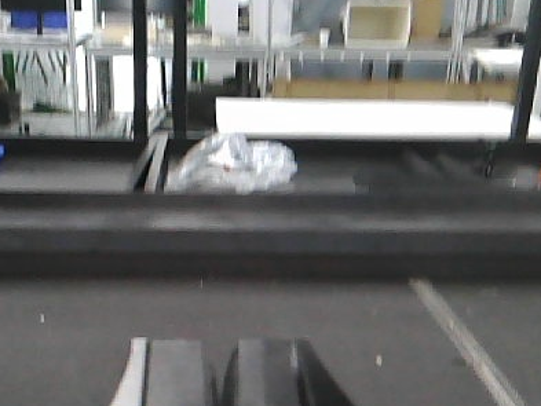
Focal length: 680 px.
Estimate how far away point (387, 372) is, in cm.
72.5
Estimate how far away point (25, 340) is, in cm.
77.8
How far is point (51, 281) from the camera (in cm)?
92.3
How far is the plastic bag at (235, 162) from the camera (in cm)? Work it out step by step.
Physical span: about 28.7 cm
Endpoints: (180, 161), (296, 165)
Apparent span = sqrt((296 - 180)^2 + (165 - 161)^2) = 116 px
Depth = focal length * physical span / apparent span = 680 * 28.7 / 116 = 168.2 cm
